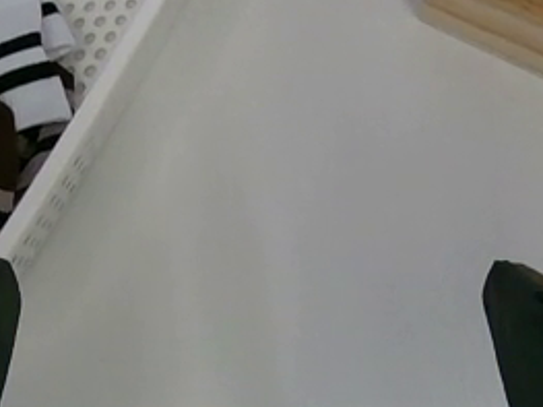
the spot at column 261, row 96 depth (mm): 448
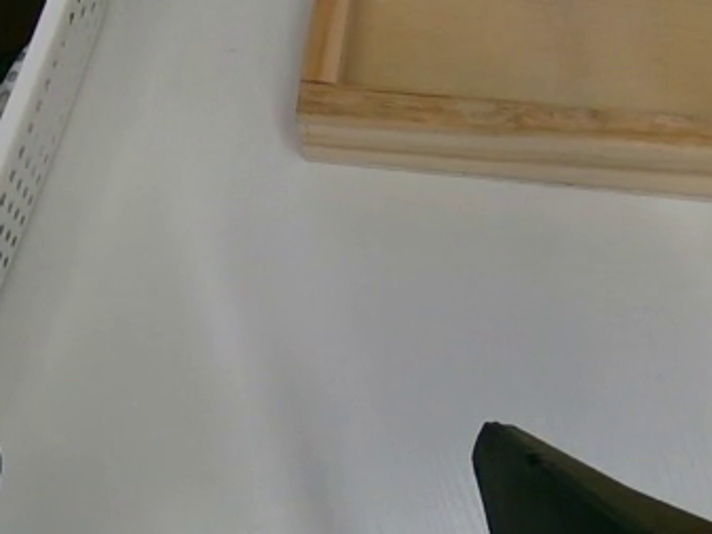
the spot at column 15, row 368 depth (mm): 386
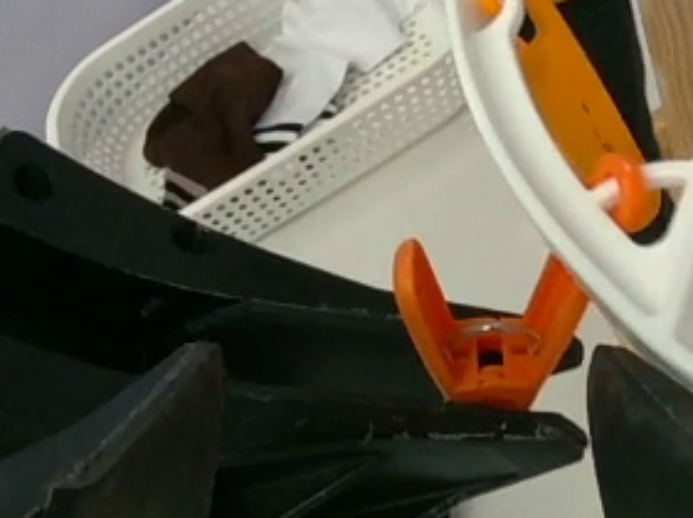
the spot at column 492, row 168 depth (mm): 713
